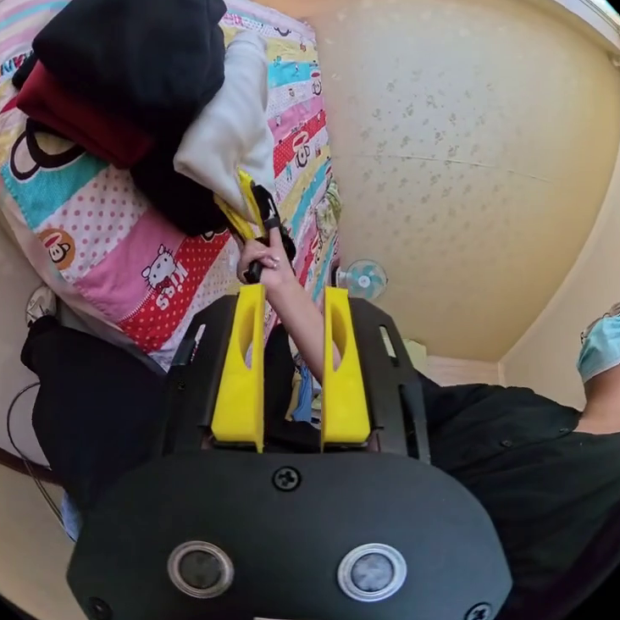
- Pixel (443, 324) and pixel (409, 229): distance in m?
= 1.44
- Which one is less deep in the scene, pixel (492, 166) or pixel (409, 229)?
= pixel (492, 166)
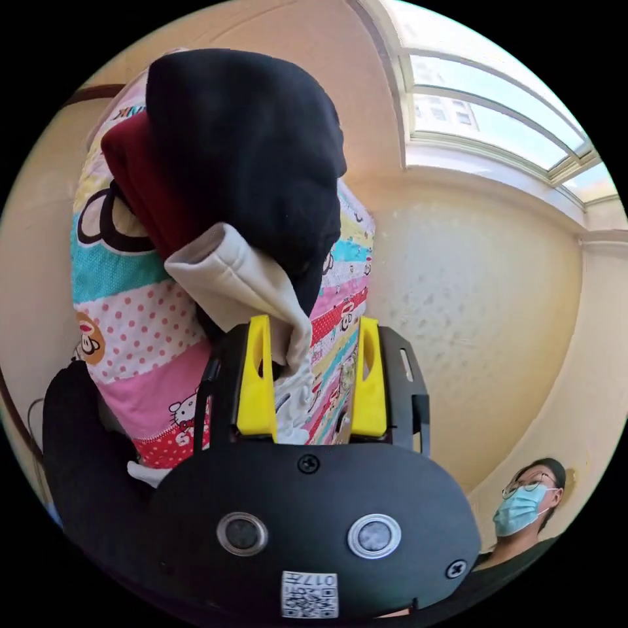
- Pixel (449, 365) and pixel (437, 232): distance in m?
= 1.30
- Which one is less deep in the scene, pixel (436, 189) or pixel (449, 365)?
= pixel (436, 189)
